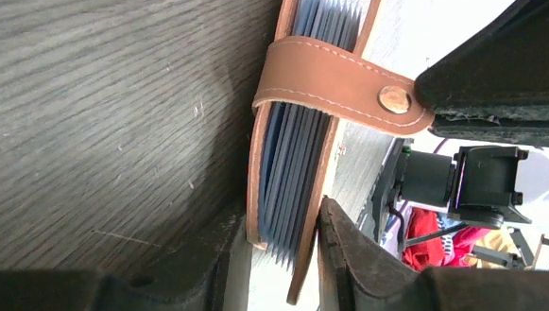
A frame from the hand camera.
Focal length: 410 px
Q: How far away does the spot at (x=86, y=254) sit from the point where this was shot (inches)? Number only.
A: 3.6
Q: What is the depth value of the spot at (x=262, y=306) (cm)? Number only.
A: 19.2
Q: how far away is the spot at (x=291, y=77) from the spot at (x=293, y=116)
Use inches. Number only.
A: 0.6
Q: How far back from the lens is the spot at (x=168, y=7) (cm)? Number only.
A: 10.1
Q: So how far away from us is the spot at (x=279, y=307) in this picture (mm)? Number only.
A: 213
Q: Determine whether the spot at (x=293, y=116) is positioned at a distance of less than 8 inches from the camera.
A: Yes.
